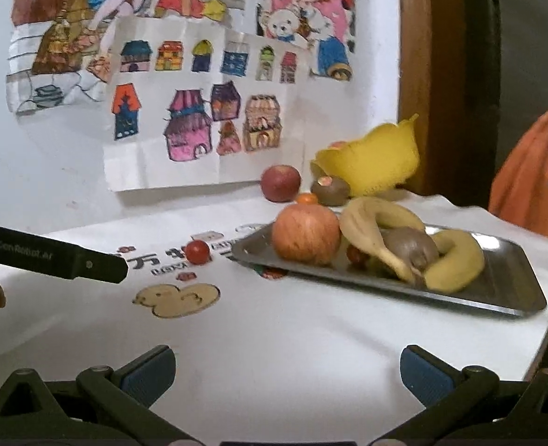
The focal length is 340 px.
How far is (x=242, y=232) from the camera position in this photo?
441mm

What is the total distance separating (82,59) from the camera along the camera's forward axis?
39.2cm

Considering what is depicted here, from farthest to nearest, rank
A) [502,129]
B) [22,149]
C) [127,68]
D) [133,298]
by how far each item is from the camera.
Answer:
[502,129] > [127,68] > [22,149] > [133,298]

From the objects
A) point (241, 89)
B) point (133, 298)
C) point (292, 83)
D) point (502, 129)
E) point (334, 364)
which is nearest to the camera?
point (334, 364)

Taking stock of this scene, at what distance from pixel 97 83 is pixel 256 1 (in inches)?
12.07

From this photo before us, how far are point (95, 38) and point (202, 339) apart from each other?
431 mm

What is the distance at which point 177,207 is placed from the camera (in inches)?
20.99

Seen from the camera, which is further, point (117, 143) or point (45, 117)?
point (117, 143)

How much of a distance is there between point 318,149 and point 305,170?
2.22 inches

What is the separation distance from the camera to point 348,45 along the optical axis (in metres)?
0.682

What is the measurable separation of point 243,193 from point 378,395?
47.0 cm

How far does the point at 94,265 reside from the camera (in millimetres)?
214

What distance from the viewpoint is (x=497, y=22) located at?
25.65 inches

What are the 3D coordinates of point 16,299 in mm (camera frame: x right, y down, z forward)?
(-244, 63, 257)

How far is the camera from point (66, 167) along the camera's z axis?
418 mm

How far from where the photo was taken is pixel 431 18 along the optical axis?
0.620 meters

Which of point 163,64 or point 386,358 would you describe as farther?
point 163,64

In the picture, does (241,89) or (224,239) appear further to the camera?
(241,89)

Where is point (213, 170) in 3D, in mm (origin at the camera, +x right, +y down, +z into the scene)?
(-97, -86, 554)

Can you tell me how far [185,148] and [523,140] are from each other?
769 mm

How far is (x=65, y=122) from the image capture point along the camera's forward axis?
1.320 ft

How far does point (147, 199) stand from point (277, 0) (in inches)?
16.73

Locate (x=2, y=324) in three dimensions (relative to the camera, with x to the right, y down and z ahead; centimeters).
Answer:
(-22.9, 7.6, 21.6)
